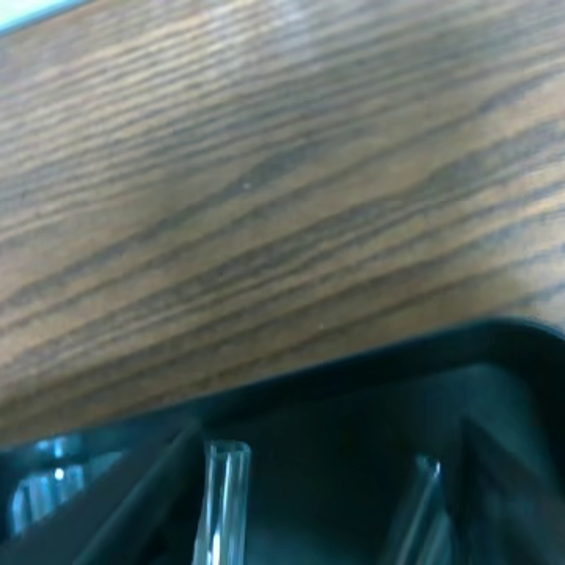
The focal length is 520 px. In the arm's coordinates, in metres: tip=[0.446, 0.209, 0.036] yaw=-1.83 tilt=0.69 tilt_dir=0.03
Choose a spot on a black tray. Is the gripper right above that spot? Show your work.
Black tray: pixel (339, 421)
Spot straight below the gripper: (361, 423)
Gap right in the picture ≈ -0.006 m
Gap up in the picture ≈ 0.000 m
Picture right, in the arm's axes = (cos(yaw), sin(yaw)) = (cos(-1.83), sin(-1.83)) = (-0.256, -0.967)
Picture up, in the arm's axes = (-sin(yaw), cos(yaw)) = (0.967, -0.256)
Move = gap right × picture right + gap up × picture up = -0.006 × (-0.256, -0.967) + 0.000 × (0.967, -0.256) = (0.002, 0.006) m
Goal = tip + move = (0.446, 0.209) + (0.002, 0.006) = (0.448, 0.215) m
Length of the move = √(0.002² + 0.006²) = 0.006 m
Lined up (within 0.02 m)? 0.006 < 0.02, so yes
